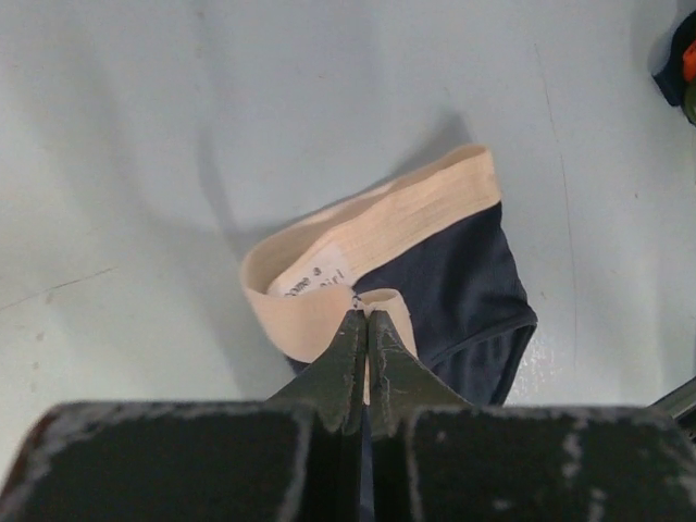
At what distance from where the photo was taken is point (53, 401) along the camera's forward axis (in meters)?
0.235

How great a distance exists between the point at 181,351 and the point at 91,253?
0.066 m

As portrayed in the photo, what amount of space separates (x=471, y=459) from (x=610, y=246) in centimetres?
37.2

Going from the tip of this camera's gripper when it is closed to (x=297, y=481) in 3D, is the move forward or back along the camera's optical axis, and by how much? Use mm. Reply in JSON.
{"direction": "back", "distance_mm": 115}

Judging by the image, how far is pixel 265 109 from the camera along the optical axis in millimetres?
226

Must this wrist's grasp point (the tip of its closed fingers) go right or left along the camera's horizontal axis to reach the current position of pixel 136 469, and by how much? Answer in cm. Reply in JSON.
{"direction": "left", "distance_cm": 2.1}

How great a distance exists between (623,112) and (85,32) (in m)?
0.317

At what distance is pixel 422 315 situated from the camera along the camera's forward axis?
0.297 metres

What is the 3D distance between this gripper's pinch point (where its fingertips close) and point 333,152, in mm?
123

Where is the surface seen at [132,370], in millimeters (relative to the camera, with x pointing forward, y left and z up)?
(243, 109, -56)

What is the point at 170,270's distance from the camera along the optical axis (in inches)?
9.21

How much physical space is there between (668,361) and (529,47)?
1.129ft

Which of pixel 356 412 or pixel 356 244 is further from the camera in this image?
pixel 356 244

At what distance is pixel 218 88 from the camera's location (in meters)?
0.216

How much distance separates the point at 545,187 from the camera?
30.5cm

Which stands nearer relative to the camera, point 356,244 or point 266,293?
point 266,293

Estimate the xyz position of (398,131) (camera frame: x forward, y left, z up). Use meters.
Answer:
(0.254, -0.028, 0.071)

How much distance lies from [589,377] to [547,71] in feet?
0.854

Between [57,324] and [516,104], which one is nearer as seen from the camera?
[57,324]

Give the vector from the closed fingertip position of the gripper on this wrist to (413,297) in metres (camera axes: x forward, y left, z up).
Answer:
(0.141, -0.034, -0.003)

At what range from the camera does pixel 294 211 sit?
24.8cm

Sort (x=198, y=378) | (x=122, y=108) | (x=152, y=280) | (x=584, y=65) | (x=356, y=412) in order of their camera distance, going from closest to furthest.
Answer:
1. (x=356, y=412)
2. (x=122, y=108)
3. (x=152, y=280)
4. (x=198, y=378)
5. (x=584, y=65)

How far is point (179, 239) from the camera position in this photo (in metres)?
0.231

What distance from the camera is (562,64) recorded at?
279 mm

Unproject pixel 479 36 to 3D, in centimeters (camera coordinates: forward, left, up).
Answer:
(25.3, -7.2, 12.4)

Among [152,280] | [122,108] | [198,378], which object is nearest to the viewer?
[122,108]

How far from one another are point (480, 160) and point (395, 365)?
0.656 ft
